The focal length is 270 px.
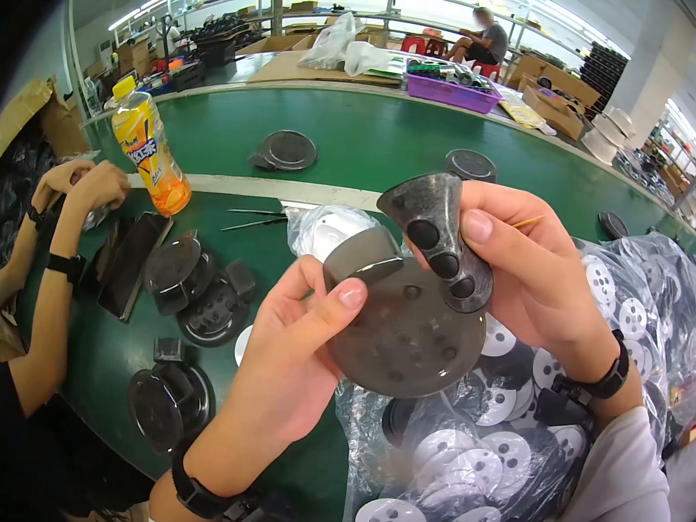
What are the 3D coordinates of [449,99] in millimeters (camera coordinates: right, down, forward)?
(245, -413, 554)

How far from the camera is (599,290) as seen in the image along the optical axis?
23.2 centimetres

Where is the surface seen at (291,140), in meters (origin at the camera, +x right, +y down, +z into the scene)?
(-0.101, -0.204, 0.419)

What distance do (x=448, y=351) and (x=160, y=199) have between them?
39.2 cm

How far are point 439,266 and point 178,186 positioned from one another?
1.242 ft

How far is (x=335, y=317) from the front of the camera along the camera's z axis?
12.7 centimetres

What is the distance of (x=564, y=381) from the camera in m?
0.164

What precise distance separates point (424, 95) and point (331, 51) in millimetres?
345

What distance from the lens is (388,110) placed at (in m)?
0.671

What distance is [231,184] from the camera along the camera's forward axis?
14.79 inches

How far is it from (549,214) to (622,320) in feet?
0.990

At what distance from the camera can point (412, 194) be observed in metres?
0.079

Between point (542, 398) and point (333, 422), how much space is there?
0.607 ft

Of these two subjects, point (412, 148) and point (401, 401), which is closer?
point (401, 401)

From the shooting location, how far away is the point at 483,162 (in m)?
0.393

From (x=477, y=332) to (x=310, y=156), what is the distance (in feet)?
1.244

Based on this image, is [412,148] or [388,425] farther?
[412,148]

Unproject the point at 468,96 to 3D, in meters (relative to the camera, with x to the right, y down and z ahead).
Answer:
(0.295, -0.424, 0.541)

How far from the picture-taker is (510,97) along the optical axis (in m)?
0.636

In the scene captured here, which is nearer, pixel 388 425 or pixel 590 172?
pixel 388 425

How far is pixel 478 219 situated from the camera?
96 mm
